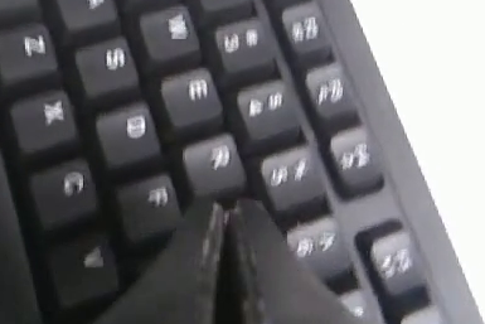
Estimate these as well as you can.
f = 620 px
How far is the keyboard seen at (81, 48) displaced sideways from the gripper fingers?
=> Left: 3.7cm.
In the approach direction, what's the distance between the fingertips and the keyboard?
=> 6.2cm.
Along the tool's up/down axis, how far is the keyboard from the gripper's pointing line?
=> Up: 2.9cm.
